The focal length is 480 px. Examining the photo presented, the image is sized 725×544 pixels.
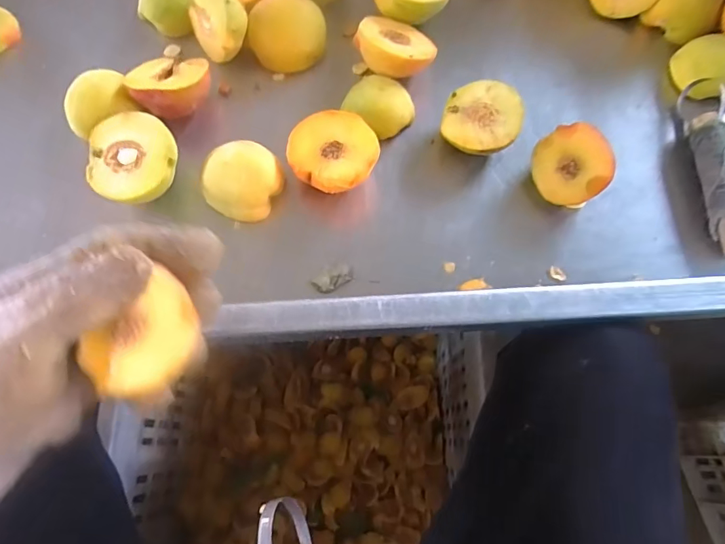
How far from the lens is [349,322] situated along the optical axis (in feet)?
0.938

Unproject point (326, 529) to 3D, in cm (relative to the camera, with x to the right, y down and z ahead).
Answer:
(-4.3, 30.6, 56.8)

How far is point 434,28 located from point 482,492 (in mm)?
392

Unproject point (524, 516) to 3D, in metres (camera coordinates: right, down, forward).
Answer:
(0.091, 0.138, 0.269)

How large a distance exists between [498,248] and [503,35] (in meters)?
0.222

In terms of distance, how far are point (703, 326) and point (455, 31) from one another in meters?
0.535

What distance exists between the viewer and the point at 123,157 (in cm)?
34.5

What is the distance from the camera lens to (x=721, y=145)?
351 mm

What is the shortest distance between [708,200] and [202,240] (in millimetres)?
358

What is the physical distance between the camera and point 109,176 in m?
0.343

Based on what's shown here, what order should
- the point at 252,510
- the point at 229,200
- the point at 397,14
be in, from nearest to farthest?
1. the point at 229,200
2. the point at 397,14
3. the point at 252,510

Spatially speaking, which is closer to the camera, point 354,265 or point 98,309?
point 98,309

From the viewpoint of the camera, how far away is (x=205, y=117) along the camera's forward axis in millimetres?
403

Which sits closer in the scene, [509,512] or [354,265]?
[509,512]

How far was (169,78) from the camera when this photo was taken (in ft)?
1.206

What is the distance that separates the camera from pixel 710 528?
0.639 metres

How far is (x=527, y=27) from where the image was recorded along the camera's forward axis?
1.459 ft

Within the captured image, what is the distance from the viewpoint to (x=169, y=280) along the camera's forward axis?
0.221m

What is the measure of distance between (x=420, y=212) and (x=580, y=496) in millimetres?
216

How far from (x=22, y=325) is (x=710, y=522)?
81.4 centimetres

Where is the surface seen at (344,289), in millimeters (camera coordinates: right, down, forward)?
(-13, 13, 347)

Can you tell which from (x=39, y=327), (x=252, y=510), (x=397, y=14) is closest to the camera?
(x=39, y=327)

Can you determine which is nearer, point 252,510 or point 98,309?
point 98,309
